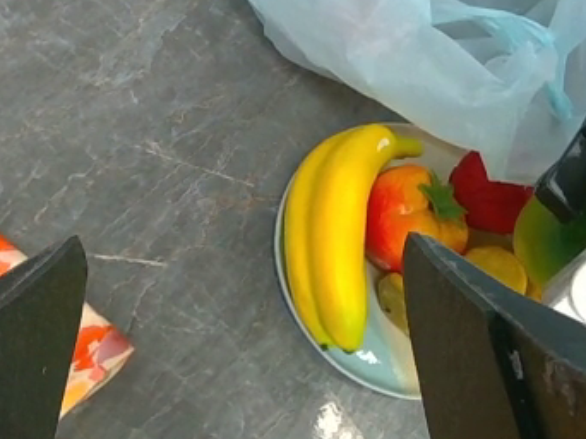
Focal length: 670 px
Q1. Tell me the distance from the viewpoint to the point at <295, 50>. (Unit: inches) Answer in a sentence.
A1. That's 20.2 inches.

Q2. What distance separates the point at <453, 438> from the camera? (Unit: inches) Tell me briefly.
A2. Estimated at 4.7 inches.

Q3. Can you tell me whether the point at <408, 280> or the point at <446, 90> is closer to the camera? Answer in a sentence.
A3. The point at <408, 280> is in front.

